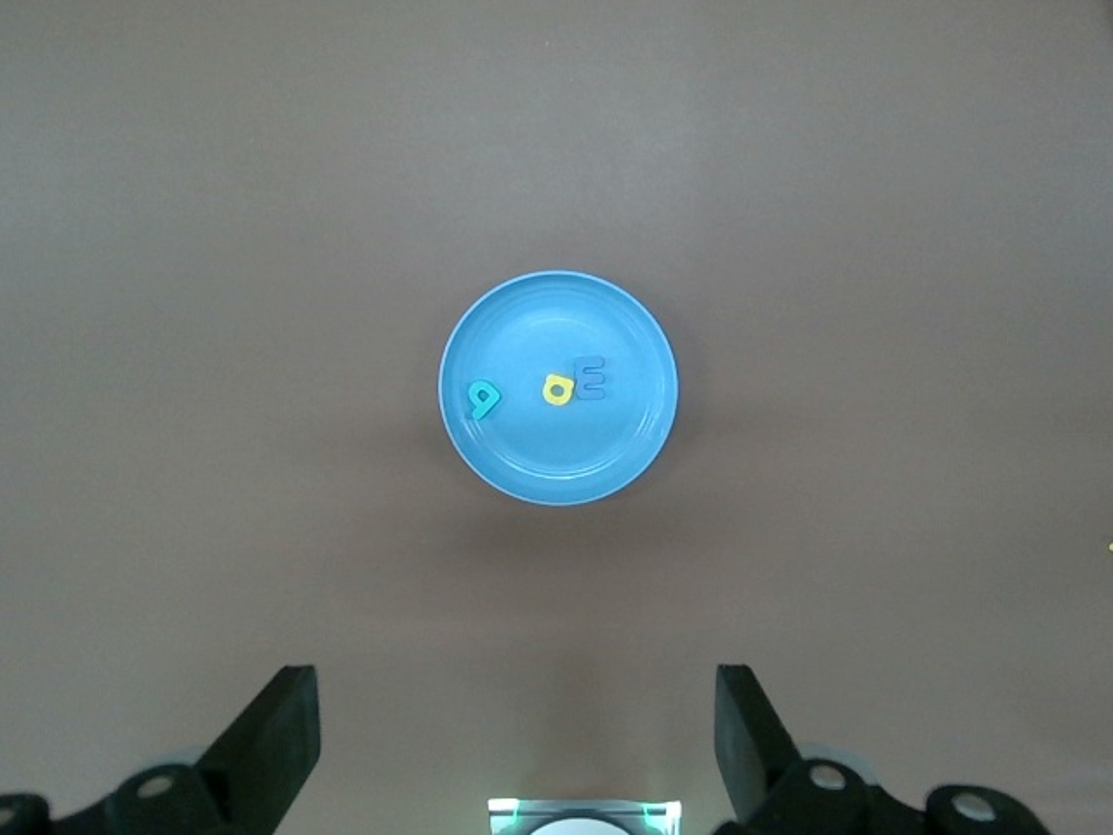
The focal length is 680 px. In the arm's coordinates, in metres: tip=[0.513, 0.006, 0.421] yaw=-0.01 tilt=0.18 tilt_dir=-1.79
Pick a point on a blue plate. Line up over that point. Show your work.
Blue plate: at (559, 366)
Spot straight below the gripper: (566, 369)
Offset right in the picture ~ -0.007 m
Offset up in the picture ~ 0.003 m
Picture right, in the arm's axes = (cos(yaw), sin(yaw)) = (cos(-0.01), sin(-0.01)) = (1.000, -0.010)
Picture up, in the arm's axes = (-sin(yaw), cos(yaw)) = (0.010, 1.000)
Move = offset right * picture right + offset up * picture up = -0.007 * (1.000, -0.010) + 0.003 * (0.010, 1.000) = (-0.007, 0.003) m
Goal = tip + move = (0.513, 0.006) + (-0.007, 0.003) = (0.506, 0.009) m
Distance to move = sqrt((-0.007)**2 + 0.003**2) = 0.008 m
Lined up before the move (within 0.02 m)? 0.008 < 0.02, so yes
